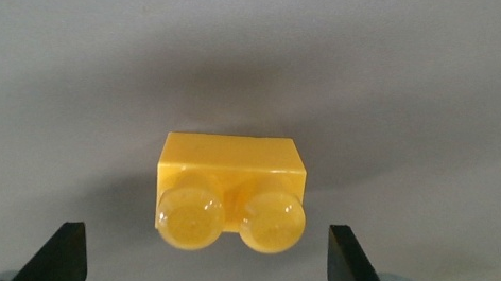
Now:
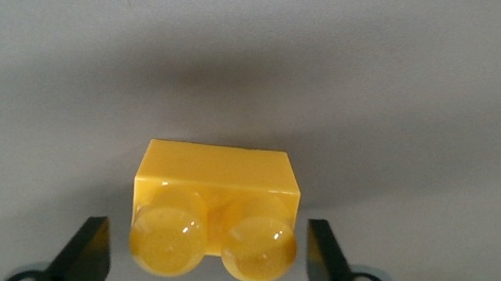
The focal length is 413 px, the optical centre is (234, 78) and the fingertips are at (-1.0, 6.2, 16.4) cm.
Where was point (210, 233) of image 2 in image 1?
[227, 211]
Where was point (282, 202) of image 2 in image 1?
[291, 180]
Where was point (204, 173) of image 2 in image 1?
[219, 158]
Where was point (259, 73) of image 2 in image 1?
[264, 68]
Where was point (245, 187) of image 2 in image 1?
[256, 169]
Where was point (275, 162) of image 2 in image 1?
[282, 147]
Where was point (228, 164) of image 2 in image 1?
[240, 151]
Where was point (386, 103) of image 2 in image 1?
[383, 90]
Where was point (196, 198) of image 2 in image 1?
[214, 180]
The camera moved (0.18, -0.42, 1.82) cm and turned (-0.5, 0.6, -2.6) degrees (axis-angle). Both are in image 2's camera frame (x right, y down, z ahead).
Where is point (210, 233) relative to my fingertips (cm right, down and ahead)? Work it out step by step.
Same point in image 1: (227, 211)
Lens distortion: small
With the camera's turn undone = (227, 211) rotated by (0.5, -0.6, 2.6) degrees = (217, 207)
Disparity in y = 207 − 233 = -26 px
Pixels from centre = 207 − 78 = 129 px
Depth = (focal length × move down − pixels from centre × move ahead) / disparity = (413 × (-0.42) − 129 × 1.82) / (-26) = (-173.46 − 234.78) / (-26) = -408.24 / (-26) = 15.7 cm
Right of the camera = (x − centre x) × depth / focal length = (210 − 234) × 15.7 / 413 = -0.9 cm
Down from the camera = (y − centre y) × depth / focal length = (233 − 78) × 15.7 / 413 = 5.9 cm
Offset = (right, down, depth) − fingertips = (-0.9, 5.9, 15.7) − (-1.0, 6.2, 16.4) = (0.1, -0.3, -0.7) cm
Between the fingers? yes
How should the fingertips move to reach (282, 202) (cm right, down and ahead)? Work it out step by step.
Same point in image 1: (291, 180)
Lens distortion: small
With the camera's turn undone = (291, 180) rotated by (0.5, -0.6, 2.6) degrees = (282, 178)
Disparity in y = 178 − 202 = -24 px
Pixels from centre = 178 − 78 = 100 px
Depth = (focal length × move down − pixels from centre × move ahead) / disparity = (413 × (-0.42) − 100 × 1.82) / (-24) = (-173.46 − 182) / (-24) = -355.46 / (-24) = 14.8 cm
Right of the camera = (x − centre x) × depth / focal length = (282 − 234) × 14.8 / 413 = 1.7 cm
Down from the camera = (y − centre y) × depth / focal length = (202 − 78) × 14.8 / 413 = 4.4 cm
Offset = (right, down, depth) − fingertips = (1.7, 4.4, 14.8) − (-1.0, 6.2, 16.4) = (2.7, -1.8, -1.6) cm
Between the fingers? no
